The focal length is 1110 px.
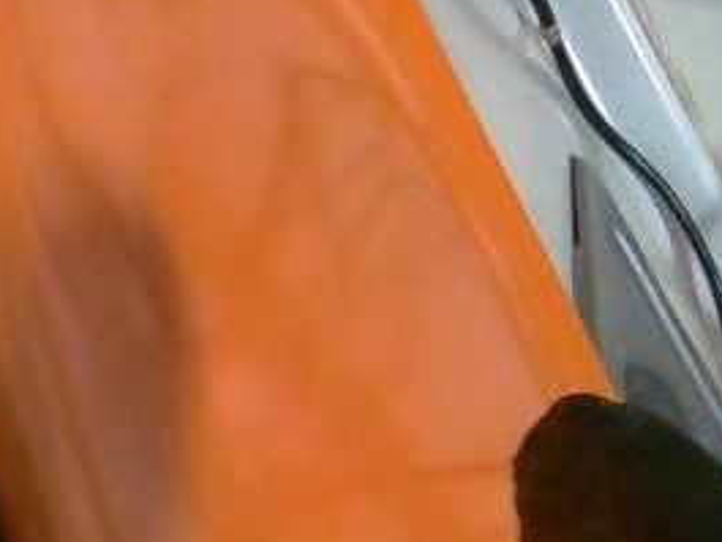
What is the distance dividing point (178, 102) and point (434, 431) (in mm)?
76

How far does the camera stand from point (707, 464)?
0.288 ft

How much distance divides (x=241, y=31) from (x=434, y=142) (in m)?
0.07

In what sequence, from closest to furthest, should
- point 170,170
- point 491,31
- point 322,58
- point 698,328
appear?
point 170,170 → point 322,58 → point 491,31 → point 698,328

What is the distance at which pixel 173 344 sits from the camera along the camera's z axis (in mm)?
137

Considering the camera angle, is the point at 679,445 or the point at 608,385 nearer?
the point at 679,445

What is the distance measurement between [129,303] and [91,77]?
32mm

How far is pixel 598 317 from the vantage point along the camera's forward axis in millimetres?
355

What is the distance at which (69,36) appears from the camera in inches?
5.56

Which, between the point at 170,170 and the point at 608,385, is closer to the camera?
the point at 170,170

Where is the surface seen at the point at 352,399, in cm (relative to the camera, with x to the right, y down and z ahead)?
(-0.1, 2.1, 17.6)

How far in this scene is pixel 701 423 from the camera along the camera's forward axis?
1.429 feet

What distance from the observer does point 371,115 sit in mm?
237

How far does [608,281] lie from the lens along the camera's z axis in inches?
14.88

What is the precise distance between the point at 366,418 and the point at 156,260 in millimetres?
52

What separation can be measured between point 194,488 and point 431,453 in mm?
72

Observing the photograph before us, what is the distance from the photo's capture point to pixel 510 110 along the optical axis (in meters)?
0.37

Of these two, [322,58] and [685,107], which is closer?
[322,58]

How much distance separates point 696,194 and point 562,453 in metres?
0.44

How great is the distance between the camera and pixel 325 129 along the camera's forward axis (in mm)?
214

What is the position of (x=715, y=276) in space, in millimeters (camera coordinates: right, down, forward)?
(154, 4, 517)

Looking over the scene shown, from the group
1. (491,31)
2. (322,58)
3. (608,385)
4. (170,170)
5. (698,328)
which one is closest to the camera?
(170,170)

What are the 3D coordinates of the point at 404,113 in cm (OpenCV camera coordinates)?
(0.9, -3.4, 25.2)
